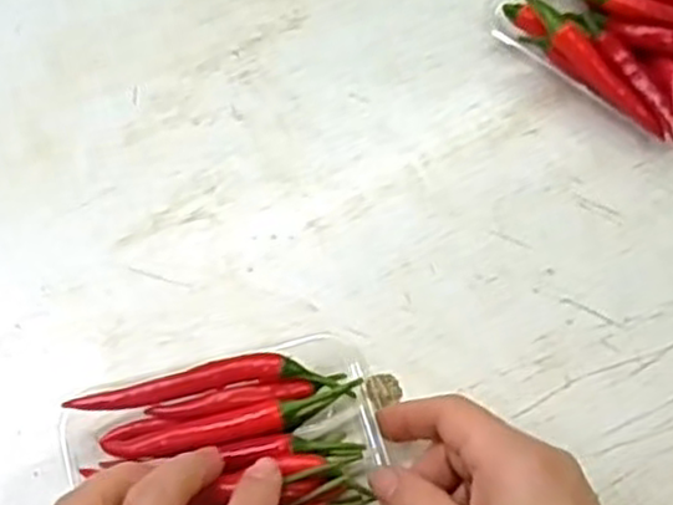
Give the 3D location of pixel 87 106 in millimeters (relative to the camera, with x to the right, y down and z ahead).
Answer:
(-125, -72, 432)

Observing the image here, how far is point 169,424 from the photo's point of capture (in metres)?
0.346

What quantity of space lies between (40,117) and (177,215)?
87 mm

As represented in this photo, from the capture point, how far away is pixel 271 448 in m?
0.343

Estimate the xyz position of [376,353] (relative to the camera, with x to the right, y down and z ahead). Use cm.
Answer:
(1.7, 4.6, 39.6)

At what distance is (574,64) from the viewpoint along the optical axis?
0.451 metres

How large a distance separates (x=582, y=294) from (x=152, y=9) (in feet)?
0.853

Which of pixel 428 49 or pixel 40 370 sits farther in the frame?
pixel 428 49

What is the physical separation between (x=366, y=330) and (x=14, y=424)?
0.532 ft

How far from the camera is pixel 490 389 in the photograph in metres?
0.394

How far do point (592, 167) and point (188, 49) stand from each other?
21.1 centimetres

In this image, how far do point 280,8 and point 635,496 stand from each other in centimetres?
29.5

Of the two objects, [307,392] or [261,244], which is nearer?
[307,392]

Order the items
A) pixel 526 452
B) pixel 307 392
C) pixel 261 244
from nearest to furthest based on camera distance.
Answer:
1. pixel 526 452
2. pixel 307 392
3. pixel 261 244

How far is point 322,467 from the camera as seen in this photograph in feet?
1.112

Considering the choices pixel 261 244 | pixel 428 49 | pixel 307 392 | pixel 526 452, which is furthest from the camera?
pixel 428 49

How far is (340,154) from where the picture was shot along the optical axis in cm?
43.5

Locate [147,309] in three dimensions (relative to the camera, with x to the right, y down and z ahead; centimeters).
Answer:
(-8.7, 2.6, 39.2)

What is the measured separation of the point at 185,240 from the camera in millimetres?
408

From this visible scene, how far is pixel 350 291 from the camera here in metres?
0.406

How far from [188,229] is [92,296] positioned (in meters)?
0.055

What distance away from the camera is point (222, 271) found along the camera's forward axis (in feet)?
1.320
